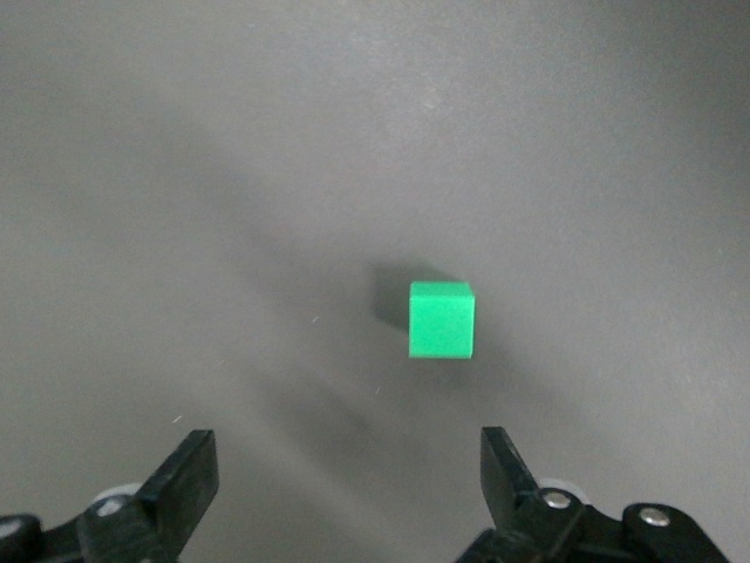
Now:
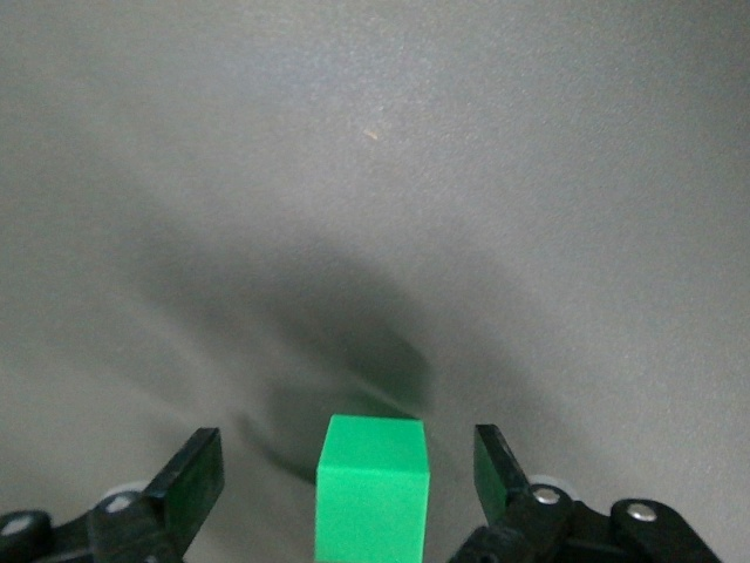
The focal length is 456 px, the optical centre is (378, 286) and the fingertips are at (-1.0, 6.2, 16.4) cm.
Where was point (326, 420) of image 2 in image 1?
[407, 286]
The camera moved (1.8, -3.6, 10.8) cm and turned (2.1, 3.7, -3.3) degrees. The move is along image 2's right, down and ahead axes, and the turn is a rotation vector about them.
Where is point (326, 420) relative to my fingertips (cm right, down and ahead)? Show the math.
In image 1: (407, 286)
Lens distortion: small
Corrected for the turn = (407, 286) rotated by (-2.1, -3.7, 3.3) degrees = (377, 304)
Shift in y = 304 − 420 = -116 px
Pixels from centre = 304 − 286 = 18 px
Depth = (focal length × move down − pixels from centre × move ahead) / shift = (456 × (-3.6) − 18 × 10.8) / (-116) = (-1641.6 − 194.4) / (-116) = -1836 / (-116) = 15.8 cm
Right of the camera = (x − centre x) × depth / focal length = (326 − 378) × 15.8 / 456 = -1.8 cm
Down from the camera = (y − centre y) × depth / focal length = (420 − 286) × 15.8 / 456 = 4.6 cm
From the fingertips = (right, down, depth) − fingertips = (-1.8, 4.6, 15.8) − (-1.0, 6.2, 16.4) = (-0.8, -1.6, -0.6) cm
Between the fingers? maybe
